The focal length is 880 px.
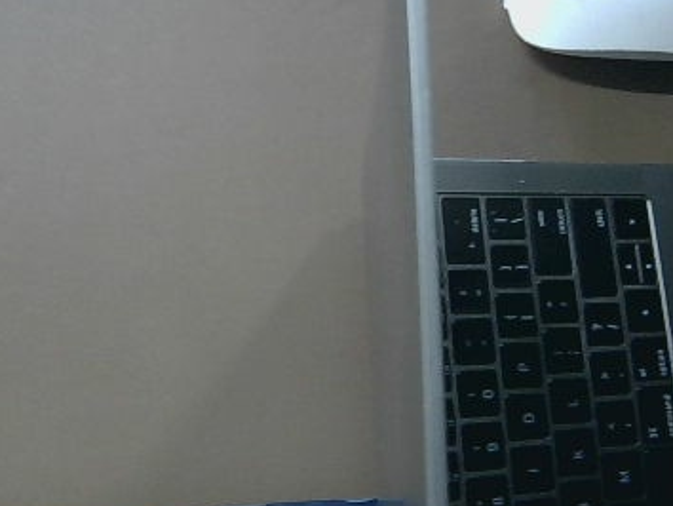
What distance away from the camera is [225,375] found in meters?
0.344

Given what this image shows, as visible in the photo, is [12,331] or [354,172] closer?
[12,331]

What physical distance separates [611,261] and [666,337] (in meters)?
0.037

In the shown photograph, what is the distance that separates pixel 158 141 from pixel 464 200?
12.7 cm

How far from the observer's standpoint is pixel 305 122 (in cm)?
36.9

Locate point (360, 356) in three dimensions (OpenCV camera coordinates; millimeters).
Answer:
(9, 41, 352)

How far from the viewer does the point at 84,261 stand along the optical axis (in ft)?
1.130

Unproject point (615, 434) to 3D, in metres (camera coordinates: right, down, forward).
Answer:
(0.108, 0.070, 0.346)

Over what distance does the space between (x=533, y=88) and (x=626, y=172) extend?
2.15 inches

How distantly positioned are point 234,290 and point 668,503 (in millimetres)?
187

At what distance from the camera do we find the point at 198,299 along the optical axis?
348mm

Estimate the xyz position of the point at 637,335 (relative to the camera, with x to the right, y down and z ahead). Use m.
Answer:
(0.121, 0.033, 0.356)

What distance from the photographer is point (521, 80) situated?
387mm

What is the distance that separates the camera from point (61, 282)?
0.342 meters

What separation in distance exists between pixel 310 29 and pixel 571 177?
0.420 feet

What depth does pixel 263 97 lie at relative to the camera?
1.208ft

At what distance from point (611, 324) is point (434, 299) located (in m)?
0.206

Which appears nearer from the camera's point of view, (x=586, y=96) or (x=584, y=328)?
(x=584, y=328)

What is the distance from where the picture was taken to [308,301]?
13.94 inches

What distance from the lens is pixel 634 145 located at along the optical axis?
1.270 ft

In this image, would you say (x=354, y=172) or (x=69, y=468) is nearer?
(x=69, y=468)

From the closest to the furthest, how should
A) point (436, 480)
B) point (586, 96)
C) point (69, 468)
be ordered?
point (436, 480) → point (69, 468) → point (586, 96)

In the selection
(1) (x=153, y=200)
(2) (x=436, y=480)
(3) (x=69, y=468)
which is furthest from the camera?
(1) (x=153, y=200)
